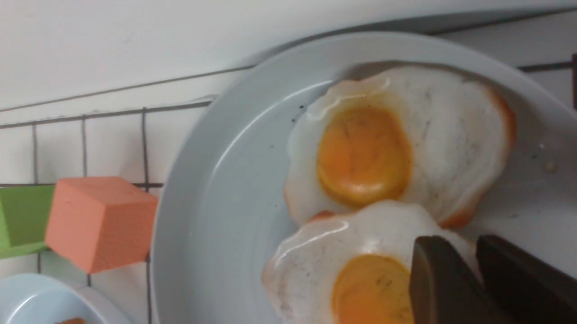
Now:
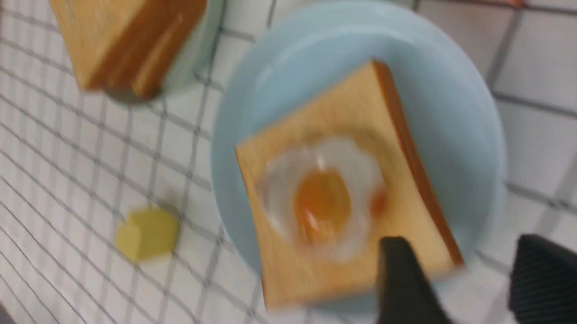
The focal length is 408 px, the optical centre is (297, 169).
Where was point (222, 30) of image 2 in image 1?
out of view
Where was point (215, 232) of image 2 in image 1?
out of view
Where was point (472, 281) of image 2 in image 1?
out of view
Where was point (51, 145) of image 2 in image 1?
out of view
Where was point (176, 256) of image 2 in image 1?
out of view
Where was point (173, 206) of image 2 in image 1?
out of view
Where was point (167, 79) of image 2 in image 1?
out of view
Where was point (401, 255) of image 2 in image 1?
on the gripper
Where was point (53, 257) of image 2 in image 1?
out of view
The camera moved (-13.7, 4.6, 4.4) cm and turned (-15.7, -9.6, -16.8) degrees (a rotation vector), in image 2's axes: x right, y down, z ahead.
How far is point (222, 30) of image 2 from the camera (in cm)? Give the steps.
Match in image 1: out of view, so can't triangulate
Depth ≈ 30.0 cm
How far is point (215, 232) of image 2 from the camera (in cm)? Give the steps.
Match in image 1: out of view, so can't triangulate
Depth ≈ 33.2 cm
